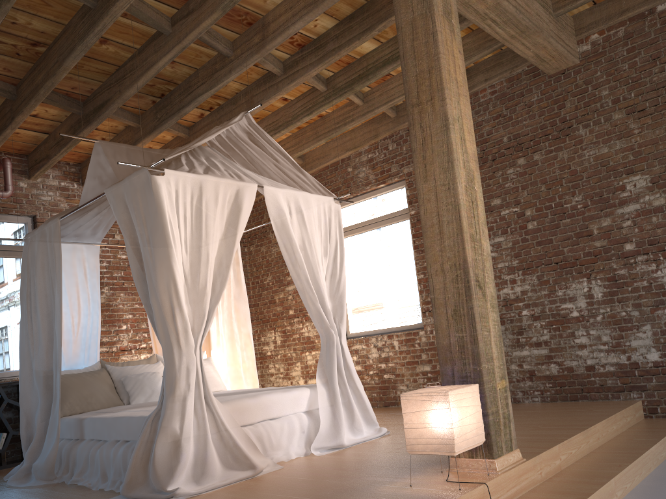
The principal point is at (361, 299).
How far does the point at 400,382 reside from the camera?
683 centimetres

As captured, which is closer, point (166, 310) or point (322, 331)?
point (166, 310)

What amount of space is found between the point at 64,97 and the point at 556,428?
5.24 meters

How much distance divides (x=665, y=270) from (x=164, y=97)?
4971 millimetres

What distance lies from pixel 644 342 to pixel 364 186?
12.1 feet

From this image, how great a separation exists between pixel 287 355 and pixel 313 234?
372cm

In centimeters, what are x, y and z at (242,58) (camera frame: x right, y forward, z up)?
(-103, 489, 205)

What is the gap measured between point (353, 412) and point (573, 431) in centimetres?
170

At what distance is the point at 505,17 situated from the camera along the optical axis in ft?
14.3

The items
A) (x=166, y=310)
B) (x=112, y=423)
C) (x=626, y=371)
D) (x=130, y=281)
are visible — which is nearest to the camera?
(x=166, y=310)

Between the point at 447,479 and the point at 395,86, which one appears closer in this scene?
the point at 447,479

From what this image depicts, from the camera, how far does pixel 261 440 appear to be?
13.7 feet

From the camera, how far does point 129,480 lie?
3.59 m

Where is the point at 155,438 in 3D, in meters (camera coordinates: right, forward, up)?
(-1.30, 3.64, -0.89)

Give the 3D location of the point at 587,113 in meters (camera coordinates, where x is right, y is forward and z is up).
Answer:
(2.11, 5.37, 1.74)

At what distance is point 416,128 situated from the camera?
3450 mm

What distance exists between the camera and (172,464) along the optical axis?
3.50m

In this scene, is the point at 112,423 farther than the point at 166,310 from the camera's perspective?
Yes

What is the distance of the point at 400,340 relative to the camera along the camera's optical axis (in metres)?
6.83

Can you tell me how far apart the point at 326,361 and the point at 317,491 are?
1678 millimetres

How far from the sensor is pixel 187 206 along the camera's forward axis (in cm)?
390

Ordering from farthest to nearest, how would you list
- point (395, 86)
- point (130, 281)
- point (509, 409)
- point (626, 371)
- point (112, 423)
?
1. point (130, 281)
2. point (395, 86)
3. point (626, 371)
4. point (112, 423)
5. point (509, 409)

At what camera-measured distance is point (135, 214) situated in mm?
3863
